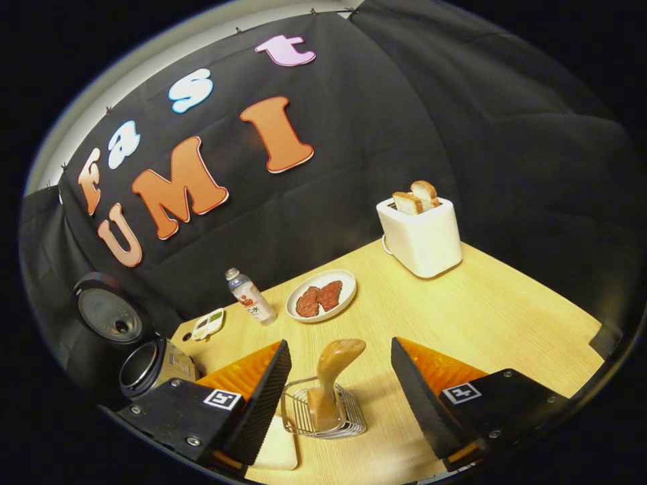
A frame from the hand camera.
Report the point-to-point distance between the small bottle located at (249,296) and the white toaster located at (420,232).
A. 0.254 m
B. 0.440 m
B
Let me check the distance from the small dish located at (208,325) to the plate located at (321,296).
A. 2.227 m
B. 0.475 m
C. 1.029 m
D. 0.219 m
B
I'd like to know which is nearer the camera: the plate located at (321,296) or the small dish located at (208,325).
A. the plate
B. the small dish
A
In terms of distance to the camera, which is greater: the white toaster located at (420,232) or the small bottle located at (249,296)?
A. the small bottle
B. the white toaster
A
which is deeper the spot at pixel (412,133) or the spot at pixel (228,343)
A. the spot at pixel (412,133)
B. the spot at pixel (228,343)
A
